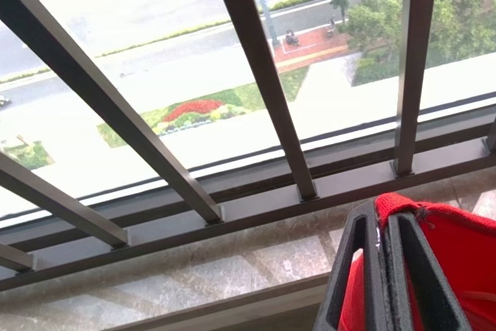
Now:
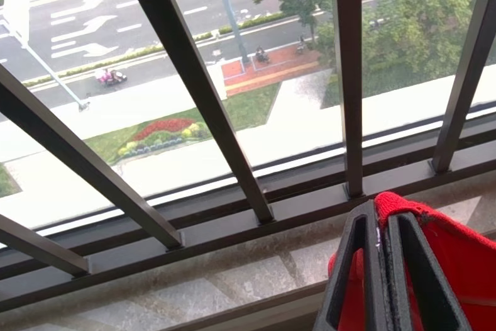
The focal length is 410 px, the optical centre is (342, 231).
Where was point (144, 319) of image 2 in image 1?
[181, 295]
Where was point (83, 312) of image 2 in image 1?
[121, 284]
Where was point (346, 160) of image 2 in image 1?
[399, 135]
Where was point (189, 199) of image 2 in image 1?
[230, 172]
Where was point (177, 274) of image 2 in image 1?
[215, 249]
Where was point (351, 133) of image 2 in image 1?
[408, 103]
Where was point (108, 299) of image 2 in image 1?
[146, 273]
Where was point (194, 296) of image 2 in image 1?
[232, 273]
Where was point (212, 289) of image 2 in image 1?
[249, 267]
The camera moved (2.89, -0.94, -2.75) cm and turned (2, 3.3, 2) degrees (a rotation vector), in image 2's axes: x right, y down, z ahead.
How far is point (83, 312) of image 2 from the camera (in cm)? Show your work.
Match in image 1: (121, 284)
Lens distortion: small
Corrected for the turn = (121, 284) rotated by (-2, -3.3, -2) degrees = (91, 309)
Shift in x = 91 - 83 = 8 px, too small to triangulate
Estimated depth ≈ 60.3 cm
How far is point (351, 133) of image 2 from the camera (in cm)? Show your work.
Match in image 1: (408, 103)
Lens distortion: small
Corrected for the turn = (408, 103) rotated by (-2, -3.3, -2) degrees = (379, 118)
Shift in x = 379 - 351 = 28 px
Pixels from centre = 379 - 342 = 37 px
Depth = (focal length × move right - pixels from centre × move ahead) / shift = (410 × 2.89 - 37 × (-2.75)) / 28 = (1184.9 - (-101.75)) / 28 = 1286.65 / 28 = 46.0 cm
